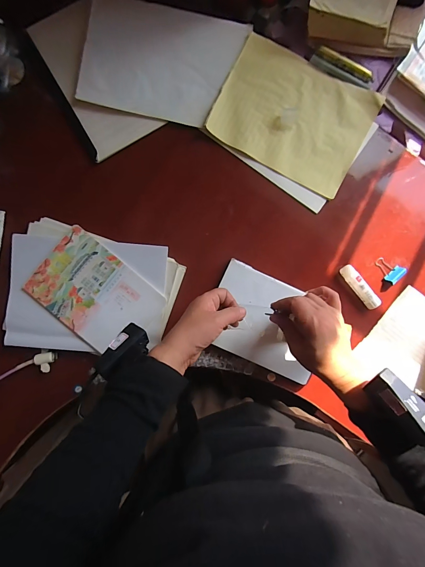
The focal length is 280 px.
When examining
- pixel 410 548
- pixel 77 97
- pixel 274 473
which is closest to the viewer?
pixel 410 548

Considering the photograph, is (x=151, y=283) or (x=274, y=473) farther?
(x=151, y=283)

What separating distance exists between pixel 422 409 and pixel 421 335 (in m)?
0.278

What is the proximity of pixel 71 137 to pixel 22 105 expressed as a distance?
9.8cm

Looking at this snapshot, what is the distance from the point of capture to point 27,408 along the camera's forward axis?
49.1 centimetres

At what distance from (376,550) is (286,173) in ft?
1.568

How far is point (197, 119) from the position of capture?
1.573 ft

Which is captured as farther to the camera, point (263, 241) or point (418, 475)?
point (263, 241)

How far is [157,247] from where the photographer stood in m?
0.474

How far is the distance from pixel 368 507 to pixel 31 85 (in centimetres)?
70.4

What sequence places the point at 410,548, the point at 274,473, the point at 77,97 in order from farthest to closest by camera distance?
the point at 77,97, the point at 274,473, the point at 410,548

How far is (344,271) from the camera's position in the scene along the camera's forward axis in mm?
490

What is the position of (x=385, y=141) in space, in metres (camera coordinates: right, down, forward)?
(0.303, -0.248, 0.491)

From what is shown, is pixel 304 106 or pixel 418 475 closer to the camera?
pixel 418 475

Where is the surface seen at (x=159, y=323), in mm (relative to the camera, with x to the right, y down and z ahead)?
(-89, 68, 478)

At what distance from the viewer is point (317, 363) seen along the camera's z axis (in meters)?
0.352

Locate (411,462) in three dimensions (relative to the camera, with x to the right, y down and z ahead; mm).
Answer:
(200, 180, 282)

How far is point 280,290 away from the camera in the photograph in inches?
18.88

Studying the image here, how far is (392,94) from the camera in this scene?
0.488m

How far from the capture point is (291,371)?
492mm

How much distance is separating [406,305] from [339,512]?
1.401ft

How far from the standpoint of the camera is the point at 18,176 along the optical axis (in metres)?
0.485

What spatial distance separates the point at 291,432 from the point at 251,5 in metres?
0.672
